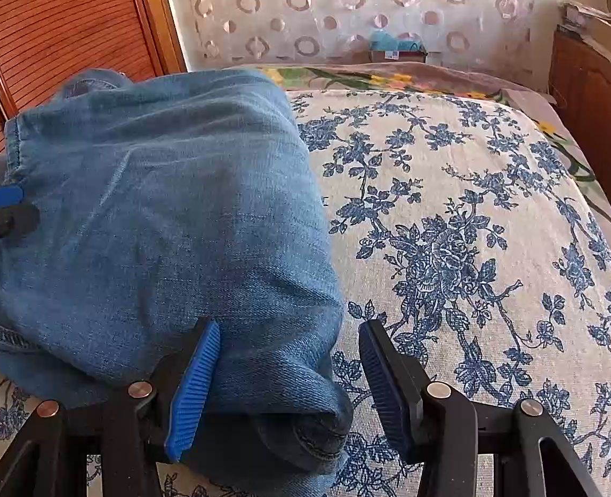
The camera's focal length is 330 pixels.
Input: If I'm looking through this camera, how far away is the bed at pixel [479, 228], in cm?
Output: 18.6 centimetres
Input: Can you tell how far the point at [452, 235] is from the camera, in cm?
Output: 18.5 centimetres
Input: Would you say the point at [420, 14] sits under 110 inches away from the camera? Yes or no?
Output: Yes
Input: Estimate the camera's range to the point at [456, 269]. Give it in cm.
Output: 16.8 centimetres
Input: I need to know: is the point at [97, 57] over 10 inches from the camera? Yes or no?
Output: Yes
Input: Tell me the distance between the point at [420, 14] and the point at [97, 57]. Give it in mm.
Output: 1611 millimetres
